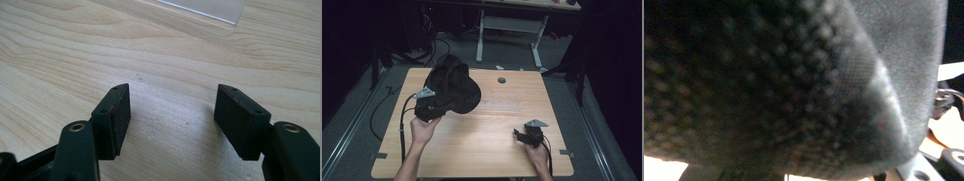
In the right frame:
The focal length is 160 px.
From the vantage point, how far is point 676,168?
21.5 centimetres
